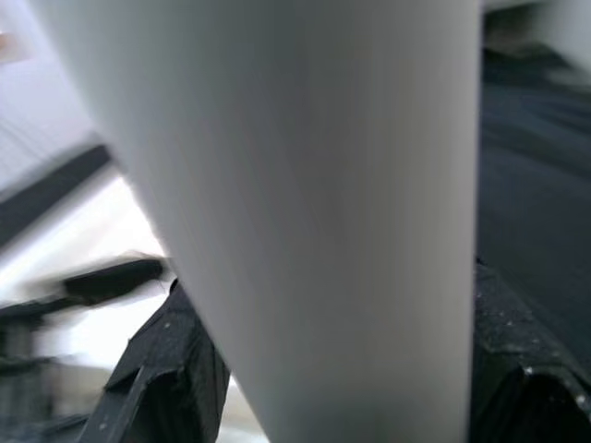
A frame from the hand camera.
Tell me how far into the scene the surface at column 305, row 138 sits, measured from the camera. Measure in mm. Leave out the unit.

41

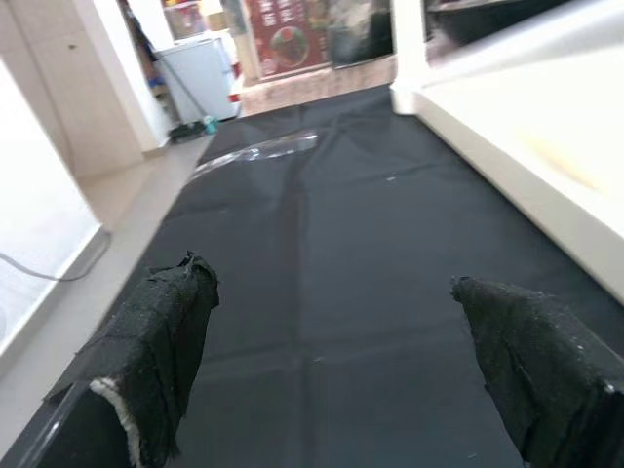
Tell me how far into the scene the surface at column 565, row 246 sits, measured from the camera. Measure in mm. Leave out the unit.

235

